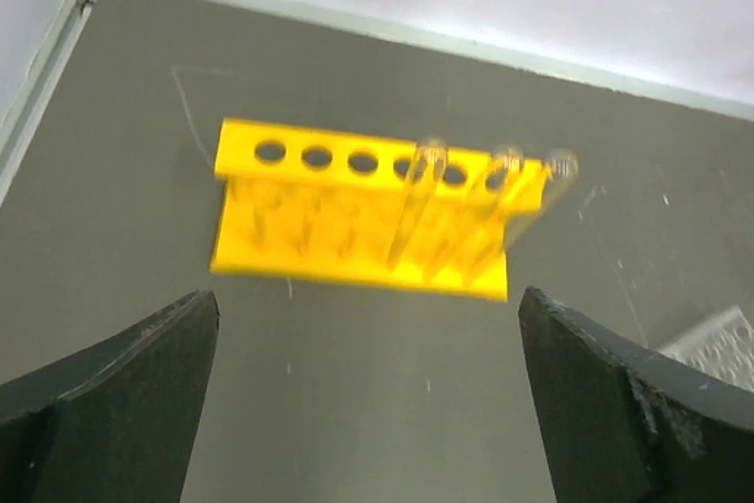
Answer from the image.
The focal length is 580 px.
Operator: Left or right of the claw is the yellow rack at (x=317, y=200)?
A: left
B: right
Robot: A
Operator: Left or right: where is the test tube at (x=429, y=164) relative to the jaws?
A: right
B: left
Robot: A
Operator: how far ahead of the gripper tips is the test tube at (x=429, y=164) along its axis
A: 210 millimeters
B: 382 millimeters
Robot: A
Operator: How much approach distance remains between the fingertips and the yellow rack?
A: 403 millimeters
B: 219 millimeters
Robot: B
